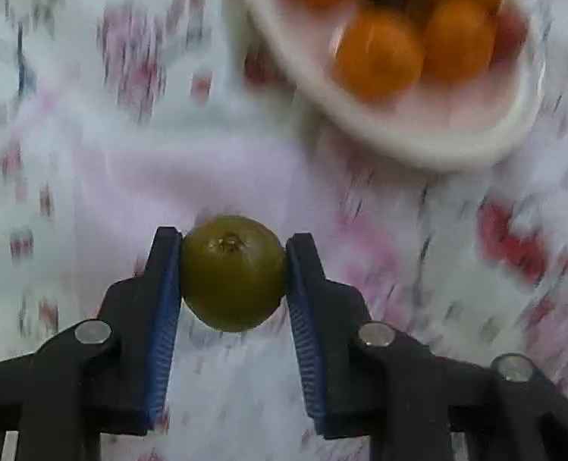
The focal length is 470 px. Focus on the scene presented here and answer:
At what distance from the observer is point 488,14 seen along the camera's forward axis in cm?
24.1

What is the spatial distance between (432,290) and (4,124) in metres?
0.208

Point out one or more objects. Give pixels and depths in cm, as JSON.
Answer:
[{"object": "pink patterned tablecloth", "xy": [76, 111], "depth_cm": 17.5}, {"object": "small olive-green fruit", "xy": [230, 282], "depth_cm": 11.4}]

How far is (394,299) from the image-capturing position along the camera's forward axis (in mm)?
221

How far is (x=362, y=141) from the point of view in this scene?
0.746 feet

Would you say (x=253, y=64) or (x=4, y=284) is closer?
(x=4, y=284)

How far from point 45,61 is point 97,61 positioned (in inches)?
0.92

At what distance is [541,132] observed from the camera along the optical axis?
0.861ft

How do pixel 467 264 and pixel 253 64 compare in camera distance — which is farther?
pixel 467 264

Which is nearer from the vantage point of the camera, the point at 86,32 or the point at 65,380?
the point at 65,380

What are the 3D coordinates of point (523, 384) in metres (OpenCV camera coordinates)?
(0.041, 0.029, 0.071)

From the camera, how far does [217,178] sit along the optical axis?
0.198m

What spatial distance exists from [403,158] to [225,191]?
3.73 inches

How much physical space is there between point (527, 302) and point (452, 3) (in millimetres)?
175

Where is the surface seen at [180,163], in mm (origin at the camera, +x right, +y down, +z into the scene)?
(-44, -28, 192)

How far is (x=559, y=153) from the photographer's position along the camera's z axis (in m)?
0.263

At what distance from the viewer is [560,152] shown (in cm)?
26.4

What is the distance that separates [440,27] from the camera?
225 millimetres
